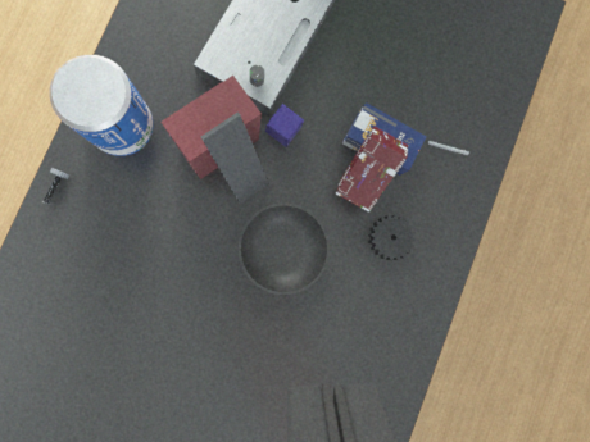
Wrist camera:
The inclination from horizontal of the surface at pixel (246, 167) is 65 deg.
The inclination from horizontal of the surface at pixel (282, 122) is 0 deg.
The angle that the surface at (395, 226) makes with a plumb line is 90 deg.
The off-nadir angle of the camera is 7 deg.
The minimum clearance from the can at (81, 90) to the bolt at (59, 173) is 4.4cm.
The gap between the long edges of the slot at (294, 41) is 1.2cm.
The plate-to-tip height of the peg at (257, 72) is 2.1cm.
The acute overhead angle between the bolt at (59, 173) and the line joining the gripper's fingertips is 67 deg.
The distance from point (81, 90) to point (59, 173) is 12.3cm.
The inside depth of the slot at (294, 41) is 0.5cm.
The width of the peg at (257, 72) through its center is 1.7cm.
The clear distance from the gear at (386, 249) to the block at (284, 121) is 14.0cm.
